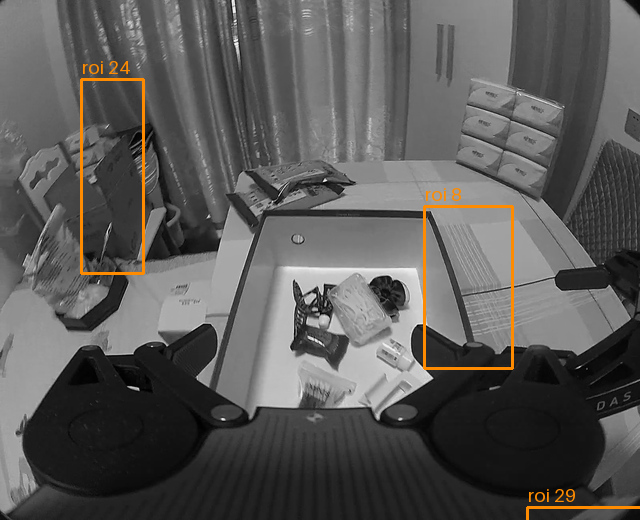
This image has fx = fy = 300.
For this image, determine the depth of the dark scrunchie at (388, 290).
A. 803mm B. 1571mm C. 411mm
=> C
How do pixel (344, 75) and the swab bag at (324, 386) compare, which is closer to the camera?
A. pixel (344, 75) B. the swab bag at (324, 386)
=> B
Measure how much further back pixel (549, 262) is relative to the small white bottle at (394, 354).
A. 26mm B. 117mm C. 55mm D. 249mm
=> B
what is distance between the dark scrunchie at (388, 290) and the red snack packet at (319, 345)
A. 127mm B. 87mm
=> A
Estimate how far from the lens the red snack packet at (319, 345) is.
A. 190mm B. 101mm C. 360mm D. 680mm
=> C
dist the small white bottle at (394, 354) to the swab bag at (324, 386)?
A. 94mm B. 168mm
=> A
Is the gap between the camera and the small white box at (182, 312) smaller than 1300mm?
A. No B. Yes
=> B
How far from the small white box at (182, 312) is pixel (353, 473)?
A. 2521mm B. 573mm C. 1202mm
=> B
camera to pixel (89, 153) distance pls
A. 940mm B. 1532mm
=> A
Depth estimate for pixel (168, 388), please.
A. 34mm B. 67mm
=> B
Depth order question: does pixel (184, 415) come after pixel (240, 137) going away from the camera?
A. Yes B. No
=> B
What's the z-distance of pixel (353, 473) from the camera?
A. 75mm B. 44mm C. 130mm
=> B
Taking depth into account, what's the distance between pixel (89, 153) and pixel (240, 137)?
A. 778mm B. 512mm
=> A
